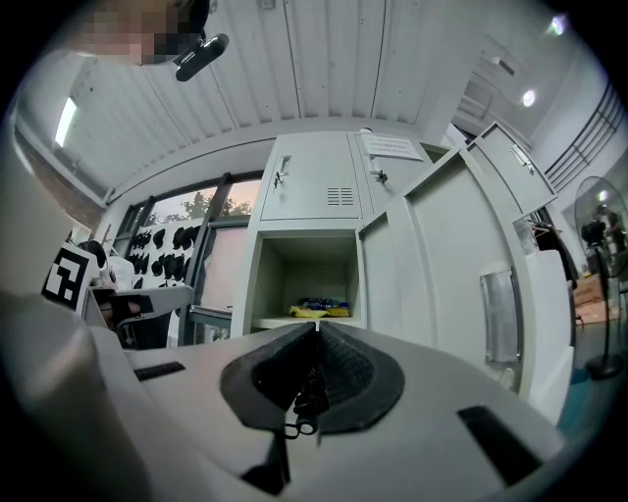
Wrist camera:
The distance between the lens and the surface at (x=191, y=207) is 1.47 metres.
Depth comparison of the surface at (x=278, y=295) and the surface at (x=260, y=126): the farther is the surface at (x=260, y=126).
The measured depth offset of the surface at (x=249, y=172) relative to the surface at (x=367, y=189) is 1.17 metres.
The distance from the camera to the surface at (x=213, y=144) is 1.30 metres.
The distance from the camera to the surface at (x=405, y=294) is 0.19 metres.
